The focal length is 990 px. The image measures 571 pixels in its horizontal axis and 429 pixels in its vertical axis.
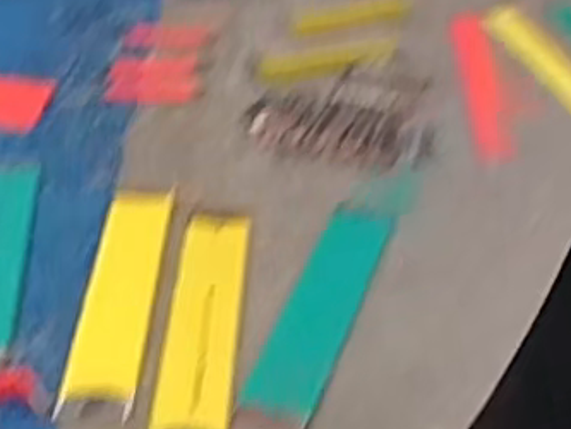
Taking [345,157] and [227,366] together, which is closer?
[227,366]

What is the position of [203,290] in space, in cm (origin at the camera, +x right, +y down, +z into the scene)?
(-9.7, 9.0, 116.8)

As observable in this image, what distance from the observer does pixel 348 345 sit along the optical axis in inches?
40.89

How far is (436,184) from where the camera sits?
4.319ft

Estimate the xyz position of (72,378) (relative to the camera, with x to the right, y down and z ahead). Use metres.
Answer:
(-0.223, 0.172, 1.028)

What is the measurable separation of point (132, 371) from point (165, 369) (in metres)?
0.036

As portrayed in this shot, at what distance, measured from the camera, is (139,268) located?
1.177 metres

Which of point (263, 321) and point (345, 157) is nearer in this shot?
point (263, 321)

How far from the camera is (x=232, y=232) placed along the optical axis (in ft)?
4.017

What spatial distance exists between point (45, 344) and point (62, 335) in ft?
0.069

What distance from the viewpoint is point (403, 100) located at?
4.715ft

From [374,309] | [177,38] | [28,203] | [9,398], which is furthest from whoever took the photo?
[177,38]

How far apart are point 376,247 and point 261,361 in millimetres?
223

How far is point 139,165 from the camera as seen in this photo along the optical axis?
4.345 ft

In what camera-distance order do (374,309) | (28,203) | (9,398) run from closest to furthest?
1. (9,398)
2. (374,309)
3. (28,203)

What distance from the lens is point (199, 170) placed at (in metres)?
1.333

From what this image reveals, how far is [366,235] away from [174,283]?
24.0 cm

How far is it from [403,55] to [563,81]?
0.810 feet

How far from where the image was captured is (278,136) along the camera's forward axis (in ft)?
4.586

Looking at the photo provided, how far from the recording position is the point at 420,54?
1590 millimetres

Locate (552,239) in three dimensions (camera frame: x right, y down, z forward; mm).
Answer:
(325, 30, 1225)

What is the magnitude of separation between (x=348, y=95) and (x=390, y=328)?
1.598 feet

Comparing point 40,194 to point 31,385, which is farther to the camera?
point 40,194
